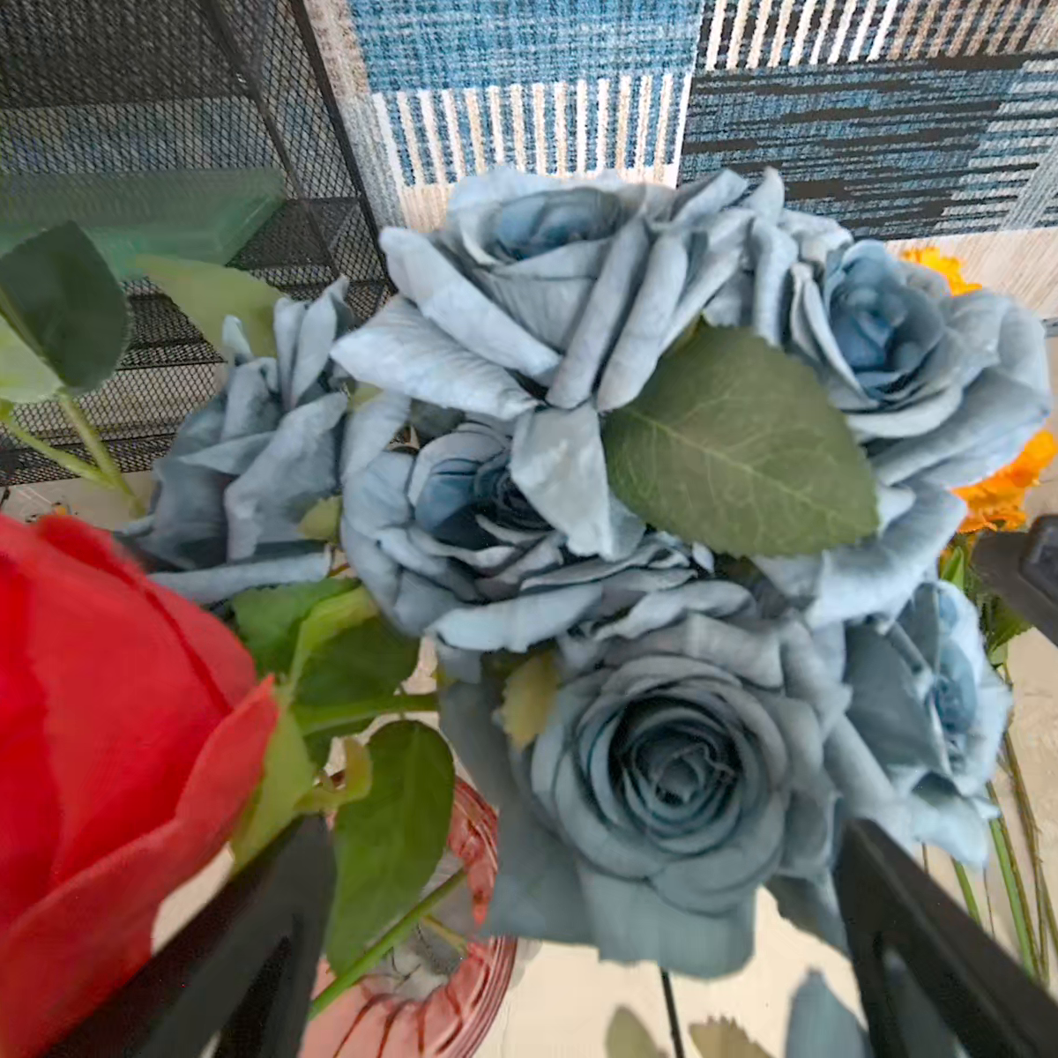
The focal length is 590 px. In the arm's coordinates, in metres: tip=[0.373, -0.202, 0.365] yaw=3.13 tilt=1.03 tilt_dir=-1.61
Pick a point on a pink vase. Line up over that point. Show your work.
Pink vase: pixel (374, 1023)
Spot straight below the gripper: (582, 894)
Offset right in the picture ≈ -0.075 m
Offset up in the picture ≈ -0.040 m
Picture right, in the arm's axes = (cos(yaw), sin(yaw)) = (cos(3.13), sin(3.13)) = (-1.000, 0.012)
Picture up, in the arm's axes = (-sin(yaw), cos(yaw)) = (-0.012, -1.000)
Move = offset right × picture right + offset up × picture up = -0.075 × (-1.000, 0.012) + (-0.040) × (-0.012, -1.000) = (0.075, 0.039) m
Goal = tip + move = (0.373, -0.202) + (0.075, 0.039) = (0.448, -0.163) m
Distance to move = √(0.075² + 0.039²) = 0.085 m
Lined up before moving (within 0.02 m)? 0.085 ≥ 0.02, so no
